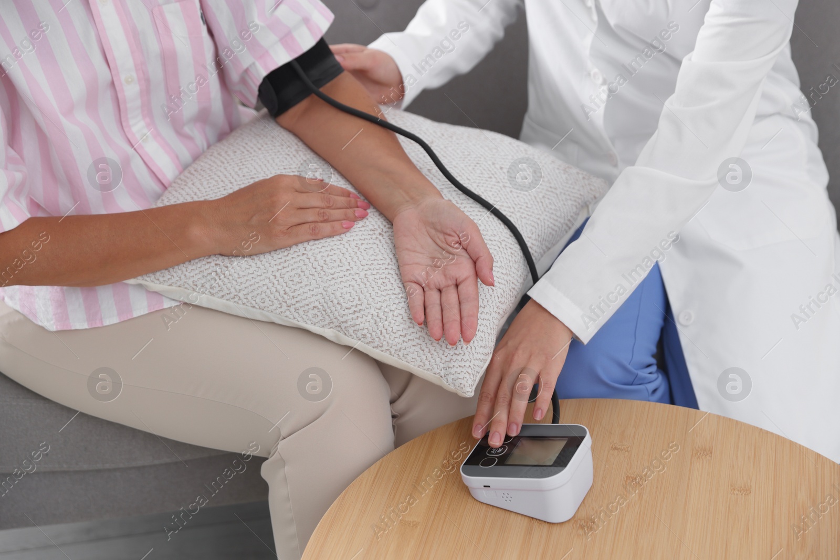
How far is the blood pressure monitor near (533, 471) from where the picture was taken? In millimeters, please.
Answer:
The z-distance from the camera to the blood pressure monitor near (533, 471) is 757 mm.
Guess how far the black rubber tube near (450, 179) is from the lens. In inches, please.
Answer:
Along the camera's viewing axis, the black rubber tube near (450, 179) is 37.0 in out.
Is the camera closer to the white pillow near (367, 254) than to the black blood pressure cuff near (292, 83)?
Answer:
Yes
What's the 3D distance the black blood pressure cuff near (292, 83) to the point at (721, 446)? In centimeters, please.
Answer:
Measured in 3D, the distance from the black blood pressure cuff near (292, 83) to the point at (721, 446) is 63.3 cm.
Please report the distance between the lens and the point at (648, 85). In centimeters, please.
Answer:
The camera is separated from the point at (648, 85) by 107.9 cm.
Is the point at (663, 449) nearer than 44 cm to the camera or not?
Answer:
No
